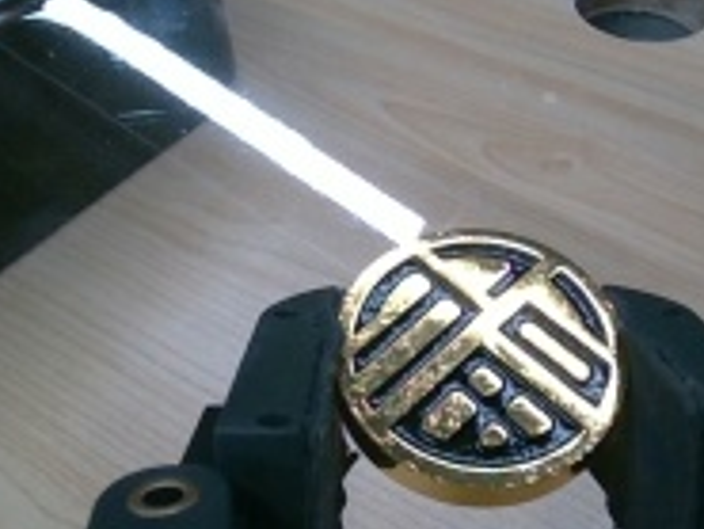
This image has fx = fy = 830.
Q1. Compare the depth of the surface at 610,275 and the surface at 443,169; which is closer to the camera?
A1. the surface at 610,275

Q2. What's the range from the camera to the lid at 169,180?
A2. 0.258 m

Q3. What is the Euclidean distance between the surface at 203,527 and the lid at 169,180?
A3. 0.204 m

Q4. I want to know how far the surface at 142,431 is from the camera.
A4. 0.198 m

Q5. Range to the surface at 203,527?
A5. 0.064 m

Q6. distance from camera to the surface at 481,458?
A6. 0.085 m

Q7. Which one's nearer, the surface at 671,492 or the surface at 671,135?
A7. the surface at 671,492

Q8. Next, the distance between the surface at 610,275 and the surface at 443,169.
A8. 0.062 m

